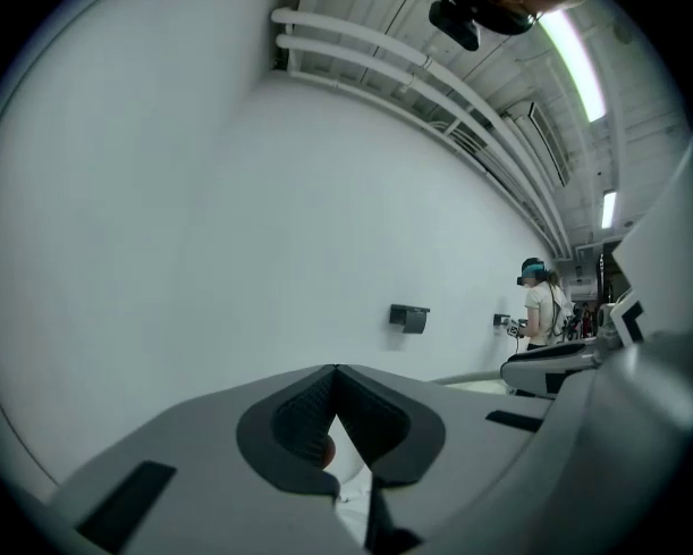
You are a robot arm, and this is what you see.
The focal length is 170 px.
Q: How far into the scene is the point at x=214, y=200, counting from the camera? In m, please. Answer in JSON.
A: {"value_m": 0.608}
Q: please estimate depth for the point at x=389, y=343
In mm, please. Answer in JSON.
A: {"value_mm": 810}
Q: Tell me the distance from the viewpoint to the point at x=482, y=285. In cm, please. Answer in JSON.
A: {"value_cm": 114.9}
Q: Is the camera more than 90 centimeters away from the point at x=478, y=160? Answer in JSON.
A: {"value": true}
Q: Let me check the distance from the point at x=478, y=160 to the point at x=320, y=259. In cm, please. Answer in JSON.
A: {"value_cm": 197.9}
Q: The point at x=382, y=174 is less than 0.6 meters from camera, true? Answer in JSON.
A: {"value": false}
